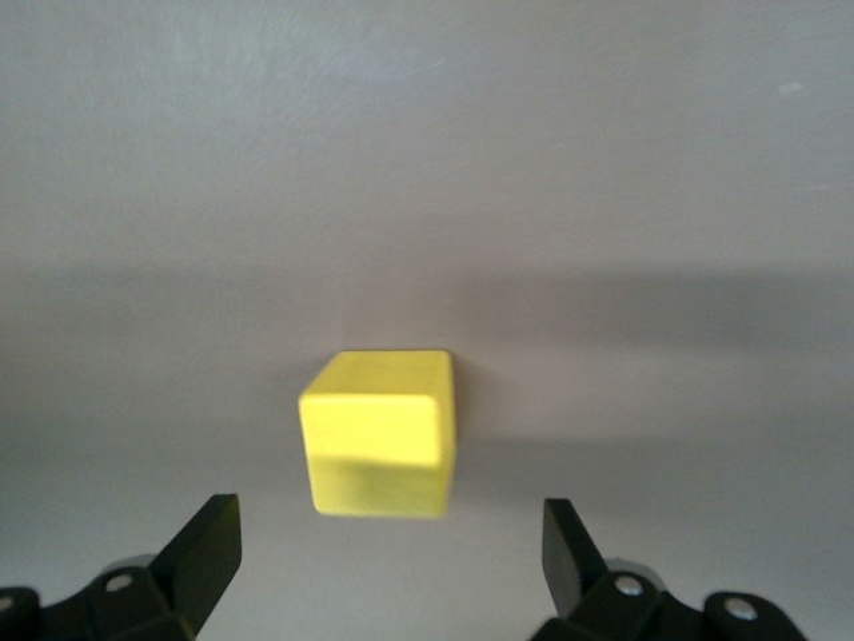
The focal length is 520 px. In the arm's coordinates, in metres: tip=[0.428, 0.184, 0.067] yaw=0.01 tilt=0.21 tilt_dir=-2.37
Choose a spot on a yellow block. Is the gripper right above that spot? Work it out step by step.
Yellow block: at (382, 434)
Spot straight below the gripper: (403, 490)
Offset right in the image ~ -0.007 m
Offset up in the image ~ 0.020 m
Image right, in the arm's axes = (cos(yaw), sin(yaw)) = (cos(0.01), sin(0.01)) = (1.000, 0.010)
Image up, in the arm's axes = (-sin(yaw), cos(yaw)) = (-0.010, 1.000)
Move = offset right * image right + offset up * image up = -0.007 * (1.000, 0.010) + 0.020 * (-0.010, 1.000) = (-0.007, 0.020) m
New position = tip + move = (0.428, 0.184) + (-0.007, 0.020) = (0.421, 0.204) m
Length of the move = sqrt((-0.007)**2 + 0.020**2) = 0.021 m
Lined up (within 0.02 m)? 0.021 >= 0.02, so no
